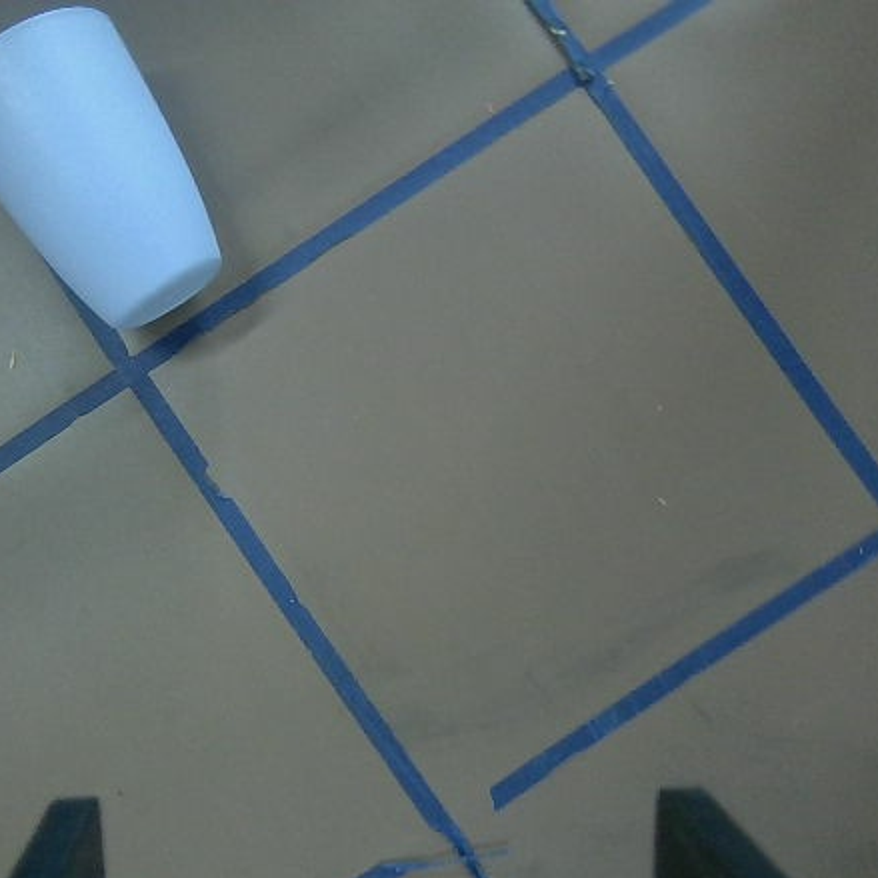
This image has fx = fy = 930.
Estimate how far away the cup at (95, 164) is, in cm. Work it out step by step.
True span ≈ 7.1 cm
Edges: (14, 217), (164, 121)
Apparent span = √((164 - 14)² + (217 - 121)²) = 178 px
Depth = focal length · true span / apparent span = 930 · 7.1 / 178 = 37.1 cm
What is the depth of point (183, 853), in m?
0.41
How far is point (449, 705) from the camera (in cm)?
40.4
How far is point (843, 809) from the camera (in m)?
0.40
